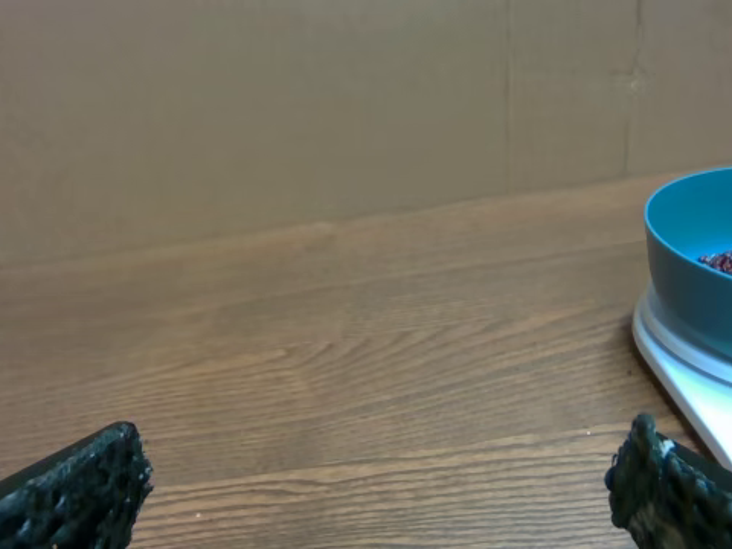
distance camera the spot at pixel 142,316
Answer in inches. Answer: Around 19.3 in.
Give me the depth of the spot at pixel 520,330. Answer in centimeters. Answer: Around 37.8 cm.
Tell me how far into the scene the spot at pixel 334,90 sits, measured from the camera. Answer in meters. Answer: Around 0.549 m.
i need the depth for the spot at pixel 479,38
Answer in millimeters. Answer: Around 525 mm.
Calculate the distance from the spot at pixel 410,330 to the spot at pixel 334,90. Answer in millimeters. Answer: Around 297 mm.
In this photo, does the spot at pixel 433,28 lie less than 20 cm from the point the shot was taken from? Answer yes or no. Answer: No.
